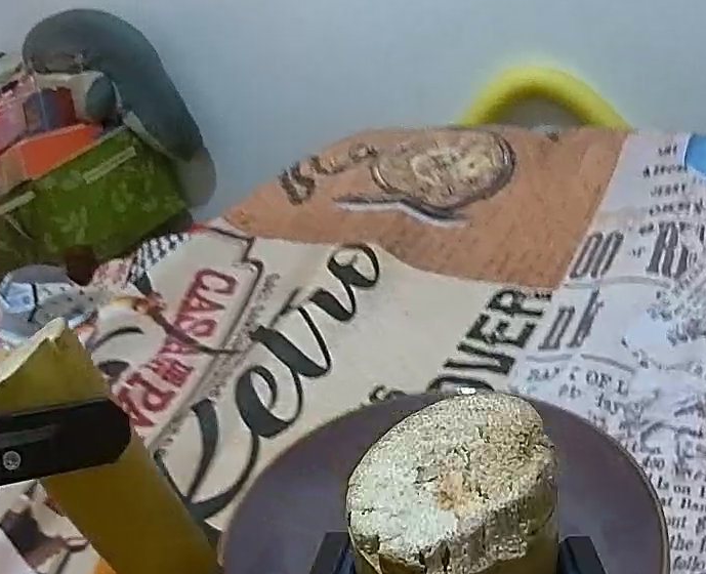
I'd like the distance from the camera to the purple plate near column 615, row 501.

about 0.248 meters

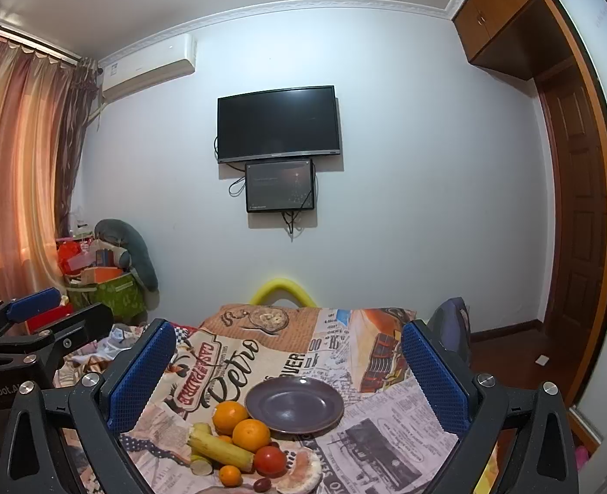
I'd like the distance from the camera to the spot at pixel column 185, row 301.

about 1.681 meters

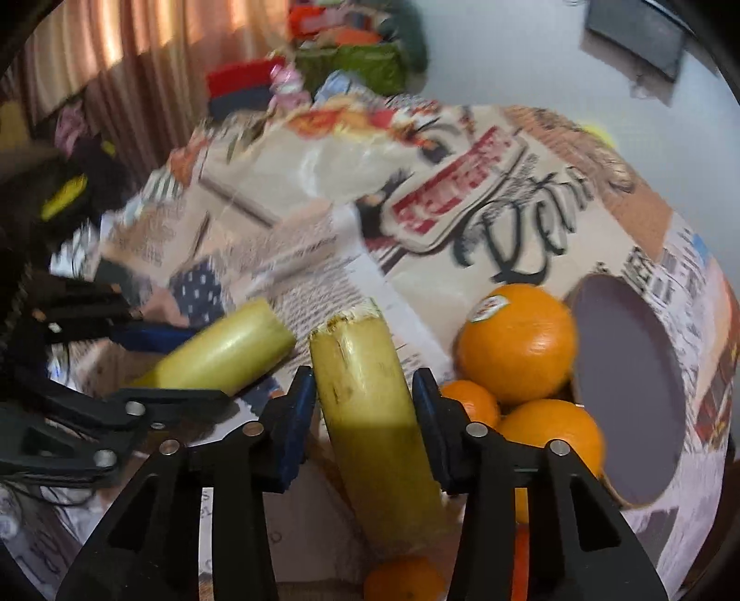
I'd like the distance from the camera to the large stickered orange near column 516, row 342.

about 0.123 meters

